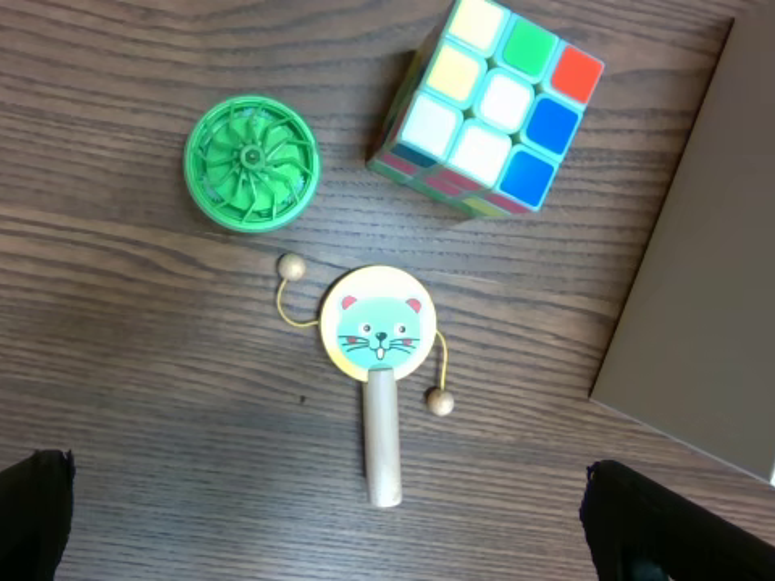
If this photo were rotated a full 360 degrees, would the yellow disc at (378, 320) end up to the right or left of the cube at (499, 83)?
A. left B. right

A

Which side of the green toy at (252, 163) is the midpoint between the yellow disc and the green toy, left or right?
A. left B. right

B

If the left side of the image is trimmed away right up to the gripper, is the cube at (499, 83) removed?
A. yes B. no

B

Does the right half of the photo contain more or less of the green toy than the left half?
A. more B. less

B

